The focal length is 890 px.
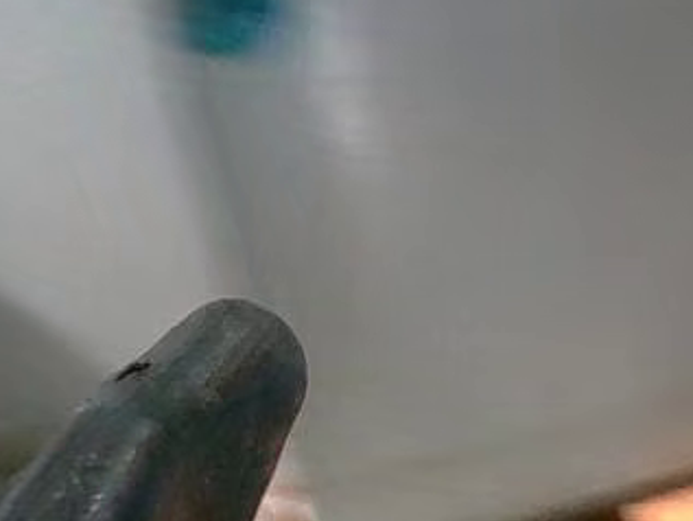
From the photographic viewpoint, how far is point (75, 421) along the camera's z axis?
0.08 m

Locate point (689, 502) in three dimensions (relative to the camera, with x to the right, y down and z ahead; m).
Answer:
(0.324, 0.229, 0.794)

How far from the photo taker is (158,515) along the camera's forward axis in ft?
0.24

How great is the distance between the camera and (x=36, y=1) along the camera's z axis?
1.01m

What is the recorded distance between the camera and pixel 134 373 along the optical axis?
8.6 cm

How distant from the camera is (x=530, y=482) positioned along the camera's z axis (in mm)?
772

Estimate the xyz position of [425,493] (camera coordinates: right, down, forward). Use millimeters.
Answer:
(67, 201, 756)

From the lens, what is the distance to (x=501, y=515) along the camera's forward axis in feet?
2.56

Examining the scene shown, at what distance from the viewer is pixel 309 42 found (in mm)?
569

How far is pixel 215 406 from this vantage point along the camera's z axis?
8.0cm

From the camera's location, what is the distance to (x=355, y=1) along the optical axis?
562 millimetres
